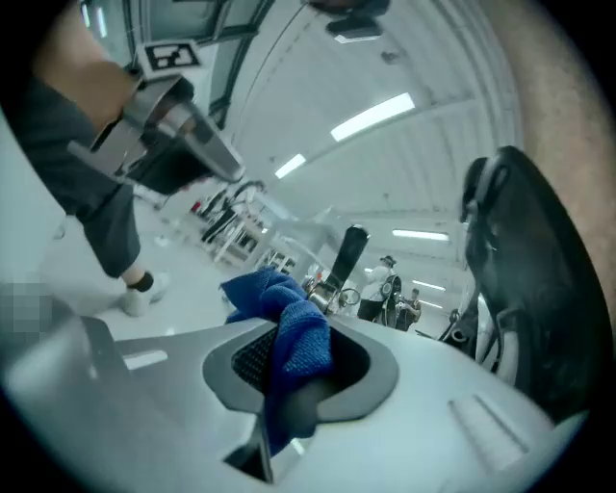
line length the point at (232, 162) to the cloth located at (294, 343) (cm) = 18.5
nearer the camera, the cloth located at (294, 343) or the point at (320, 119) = cloth located at (294, 343)
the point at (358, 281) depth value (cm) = 118.2
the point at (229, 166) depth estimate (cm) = 14.5
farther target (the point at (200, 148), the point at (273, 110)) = point at (273, 110)
